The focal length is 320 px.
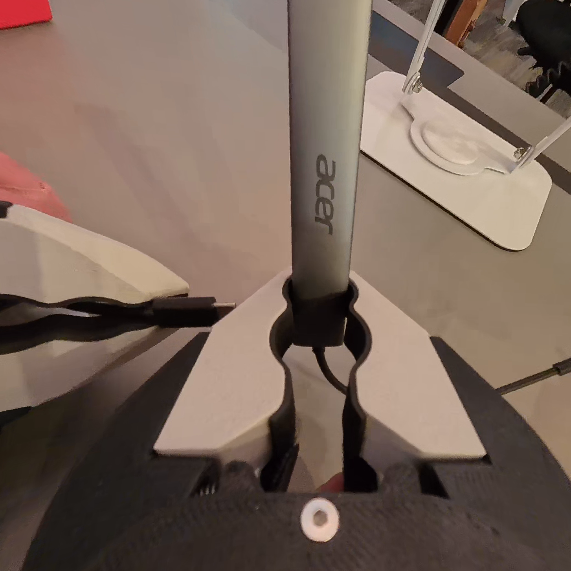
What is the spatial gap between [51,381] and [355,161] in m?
0.120

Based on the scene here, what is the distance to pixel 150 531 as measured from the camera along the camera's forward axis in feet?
0.159

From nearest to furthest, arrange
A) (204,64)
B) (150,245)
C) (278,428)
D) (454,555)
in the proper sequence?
(454,555)
(278,428)
(150,245)
(204,64)

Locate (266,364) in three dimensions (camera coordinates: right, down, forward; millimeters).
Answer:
(-4, 21, 83)

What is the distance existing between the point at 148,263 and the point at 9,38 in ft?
0.930

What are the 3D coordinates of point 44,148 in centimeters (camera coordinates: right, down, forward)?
(-15.1, -8.6, 22.5)

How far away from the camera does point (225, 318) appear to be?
102 millimetres

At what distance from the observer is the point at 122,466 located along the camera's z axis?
62 millimetres

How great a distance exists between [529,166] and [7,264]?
17.18 inches

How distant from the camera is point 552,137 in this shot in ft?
0.870

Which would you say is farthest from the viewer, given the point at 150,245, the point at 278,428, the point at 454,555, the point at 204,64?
the point at 204,64

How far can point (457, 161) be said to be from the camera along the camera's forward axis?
29.4cm

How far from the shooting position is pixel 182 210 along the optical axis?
0.719ft

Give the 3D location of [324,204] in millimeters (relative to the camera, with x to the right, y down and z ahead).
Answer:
(13, -25, 102)

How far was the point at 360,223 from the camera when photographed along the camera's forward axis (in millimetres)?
243

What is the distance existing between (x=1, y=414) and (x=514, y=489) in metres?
0.141

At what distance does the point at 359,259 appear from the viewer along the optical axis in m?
0.224

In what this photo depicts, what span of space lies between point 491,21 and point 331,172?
13.335 feet

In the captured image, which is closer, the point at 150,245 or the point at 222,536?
the point at 222,536

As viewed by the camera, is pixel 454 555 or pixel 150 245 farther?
pixel 150 245

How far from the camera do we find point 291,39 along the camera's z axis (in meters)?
0.085

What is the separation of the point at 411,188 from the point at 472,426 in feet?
0.838
